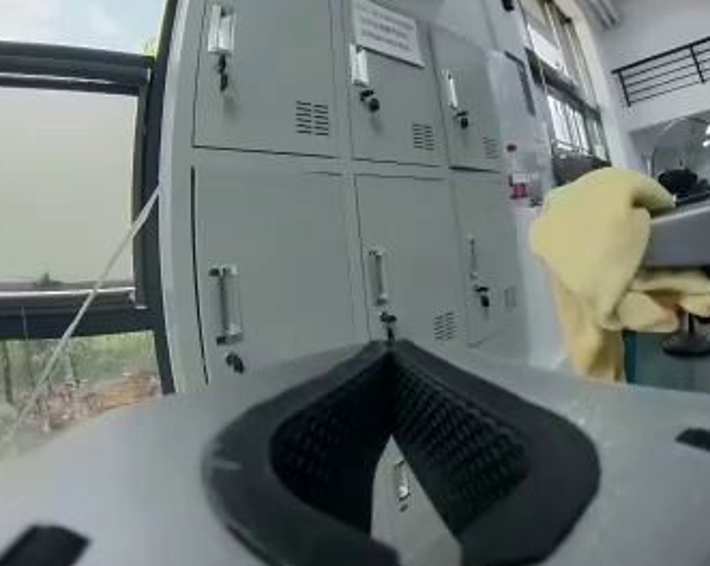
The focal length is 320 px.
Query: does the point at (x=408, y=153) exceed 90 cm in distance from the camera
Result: no
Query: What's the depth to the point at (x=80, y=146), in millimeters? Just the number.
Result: 926
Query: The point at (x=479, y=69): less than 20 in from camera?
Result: no
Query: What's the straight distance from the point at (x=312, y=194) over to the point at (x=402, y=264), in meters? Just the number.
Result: 0.243
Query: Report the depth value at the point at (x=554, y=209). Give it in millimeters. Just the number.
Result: 152
